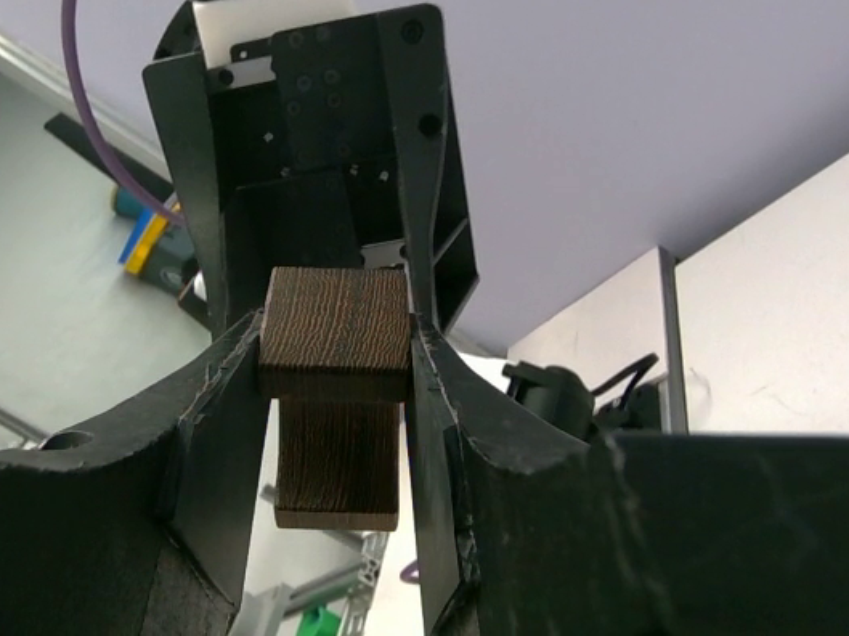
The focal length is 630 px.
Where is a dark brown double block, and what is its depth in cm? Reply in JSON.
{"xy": [336, 363], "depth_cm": 11.4}
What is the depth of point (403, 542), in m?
0.871
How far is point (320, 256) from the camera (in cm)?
23.5
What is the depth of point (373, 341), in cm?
11.9
